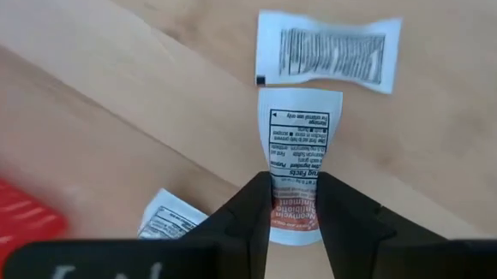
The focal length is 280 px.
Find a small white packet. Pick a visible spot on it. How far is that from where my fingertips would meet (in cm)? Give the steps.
Where the fingertips would meet: at (295, 186), depth ~ 11.0 cm
Small white packet: at (298, 152), depth ~ 10.4 cm
Ahead = object depth - fingertip depth = 10.4 - 11.0 = -0.6 cm
Right of the fingertips ~ 0.1 cm
Down from the fingertips ~ -1.3 cm
Straight-line distance = sqrt(ahead**2 + right**2 + down**2) = sqrt((-0.6)**2 + 0.1**2 + (-1.3)**2) = 1.4 cm
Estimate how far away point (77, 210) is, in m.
0.146
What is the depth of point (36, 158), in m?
0.143
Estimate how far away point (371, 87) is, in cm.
13.3
